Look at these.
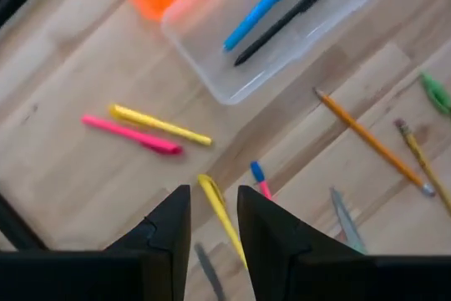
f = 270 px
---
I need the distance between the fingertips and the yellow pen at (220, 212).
23.4 cm.
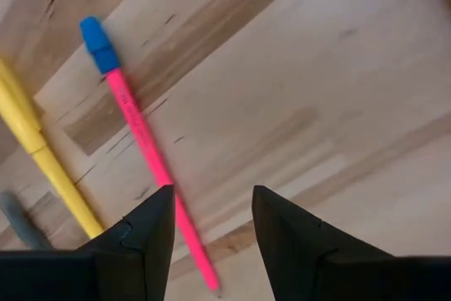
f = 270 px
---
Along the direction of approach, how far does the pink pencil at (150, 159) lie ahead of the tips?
3.8 cm.
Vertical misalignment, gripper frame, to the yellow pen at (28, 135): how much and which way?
Up: 1.5 cm.
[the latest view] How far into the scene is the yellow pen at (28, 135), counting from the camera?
14.4 cm.
